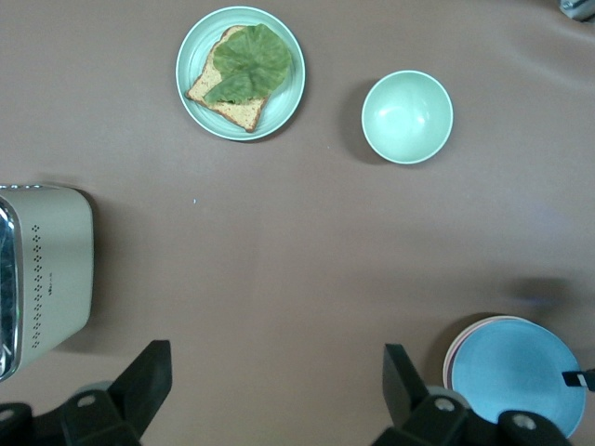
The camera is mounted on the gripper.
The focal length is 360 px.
the spot at pixel 24,180 vs the toaster at pixel 46,269 nearer	The toaster at pixel 46,269.
the spot at pixel 206,150 distance from lens	58.5 cm.
the spot at pixel 298,65 to the toaster at pixel 46,269 straight line	46.2 cm.
distance from camera to the spot at pixel 333,362	62.9 cm.
depth of the spot at pixel 298,65	55.1 cm.
